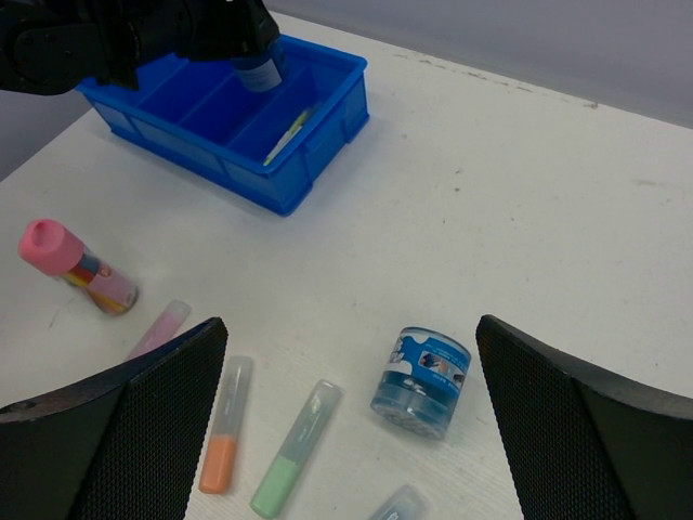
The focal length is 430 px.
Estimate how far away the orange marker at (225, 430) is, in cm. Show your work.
True size ≈ 11.8 cm
Edge pixels: (213, 493), (240, 357)
Apparent size = √((240 − 213)² + (493 − 357)²) = 139 px
Depth = focal length × true size / apparent size = 430 × 11.8 / 139 = 36.5 cm
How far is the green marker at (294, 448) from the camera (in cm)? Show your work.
True size ≈ 2.3 cm
Edge pixels: (283, 443), (307, 455)
Apparent size = √((307 − 283)² + (455 − 443)²) = 27 px
Depth = focal length × true size / apparent size = 430 × 2.3 / 27 = 36.6 cm
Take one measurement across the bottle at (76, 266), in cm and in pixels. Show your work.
True size ≈ 12.7 cm
Edge pixels: (25, 230), (131, 305)
Apparent size = √((131 − 25)² + (305 − 230)²) = 130 px
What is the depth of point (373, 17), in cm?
67.1
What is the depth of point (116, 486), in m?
0.08
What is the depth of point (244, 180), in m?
0.48
